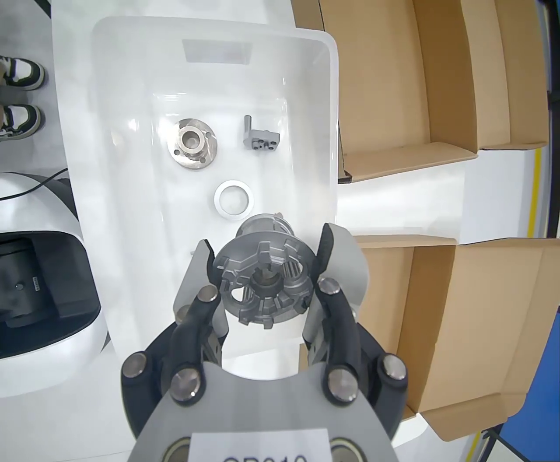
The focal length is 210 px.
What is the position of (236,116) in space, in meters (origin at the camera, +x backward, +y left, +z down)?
(-0.264, 0.050, -0.144)

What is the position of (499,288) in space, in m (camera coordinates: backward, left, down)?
(-0.321, -0.370, 0.096)

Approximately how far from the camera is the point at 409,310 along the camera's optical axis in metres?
0.36

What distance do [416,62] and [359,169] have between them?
0.802 ft

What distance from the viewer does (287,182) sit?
290mm

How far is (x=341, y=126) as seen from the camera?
0.978ft

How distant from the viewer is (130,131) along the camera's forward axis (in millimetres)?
231

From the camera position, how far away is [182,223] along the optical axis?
0.27 metres

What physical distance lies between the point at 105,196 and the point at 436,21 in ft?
1.58

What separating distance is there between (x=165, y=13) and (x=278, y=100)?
168 mm

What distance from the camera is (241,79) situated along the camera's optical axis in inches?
9.37

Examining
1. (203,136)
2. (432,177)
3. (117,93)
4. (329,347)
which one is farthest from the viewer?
(432,177)

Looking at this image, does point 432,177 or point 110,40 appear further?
point 432,177

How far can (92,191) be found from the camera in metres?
0.17

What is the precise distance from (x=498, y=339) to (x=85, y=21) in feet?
2.24

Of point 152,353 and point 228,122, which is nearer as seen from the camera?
point 152,353

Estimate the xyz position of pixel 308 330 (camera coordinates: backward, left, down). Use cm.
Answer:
(-9.1, -1.4, 4.4)

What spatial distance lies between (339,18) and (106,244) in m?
0.40

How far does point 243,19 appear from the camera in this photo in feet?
0.81

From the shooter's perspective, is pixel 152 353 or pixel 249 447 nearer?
pixel 249 447

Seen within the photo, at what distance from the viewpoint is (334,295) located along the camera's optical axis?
0.269 ft

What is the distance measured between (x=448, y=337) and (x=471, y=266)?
0.399ft

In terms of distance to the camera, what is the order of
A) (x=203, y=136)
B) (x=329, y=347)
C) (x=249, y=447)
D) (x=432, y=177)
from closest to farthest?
(x=249, y=447), (x=329, y=347), (x=203, y=136), (x=432, y=177)
